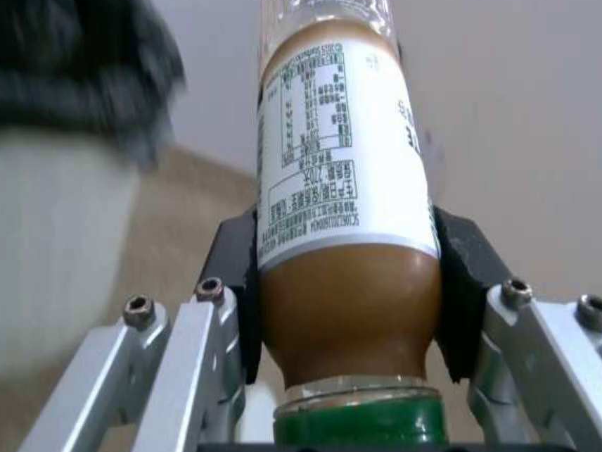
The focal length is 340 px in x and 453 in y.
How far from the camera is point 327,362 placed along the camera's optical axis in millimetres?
87

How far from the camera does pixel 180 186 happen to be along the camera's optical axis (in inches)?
35.37

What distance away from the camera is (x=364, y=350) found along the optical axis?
0.086 metres

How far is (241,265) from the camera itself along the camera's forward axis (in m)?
0.095

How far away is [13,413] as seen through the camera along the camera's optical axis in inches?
16.21

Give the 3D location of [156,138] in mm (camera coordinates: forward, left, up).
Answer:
(317, 132, 60)

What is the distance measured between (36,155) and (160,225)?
511mm

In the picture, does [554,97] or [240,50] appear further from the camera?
[554,97]

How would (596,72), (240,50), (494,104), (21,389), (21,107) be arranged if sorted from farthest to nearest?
1. (494,104)
2. (596,72)
3. (240,50)
4. (21,389)
5. (21,107)

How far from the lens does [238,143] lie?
44.80 inches

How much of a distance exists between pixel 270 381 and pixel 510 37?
1591 mm

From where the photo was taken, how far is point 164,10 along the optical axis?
85.8cm

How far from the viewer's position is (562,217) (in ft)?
4.240

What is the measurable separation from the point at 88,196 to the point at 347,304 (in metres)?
0.297

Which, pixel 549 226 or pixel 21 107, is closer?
pixel 21 107

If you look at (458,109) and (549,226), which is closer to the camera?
(549,226)

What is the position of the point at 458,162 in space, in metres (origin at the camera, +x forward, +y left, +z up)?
(1.637, -0.762, 0.232)

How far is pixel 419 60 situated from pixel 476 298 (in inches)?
79.30

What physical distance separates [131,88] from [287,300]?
26.5cm

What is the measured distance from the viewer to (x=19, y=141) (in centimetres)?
25.2

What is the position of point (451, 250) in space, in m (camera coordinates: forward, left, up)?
(0.097, -0.043, -0.005)

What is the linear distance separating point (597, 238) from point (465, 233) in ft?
4.935

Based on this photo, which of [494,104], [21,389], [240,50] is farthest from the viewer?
[494,104]
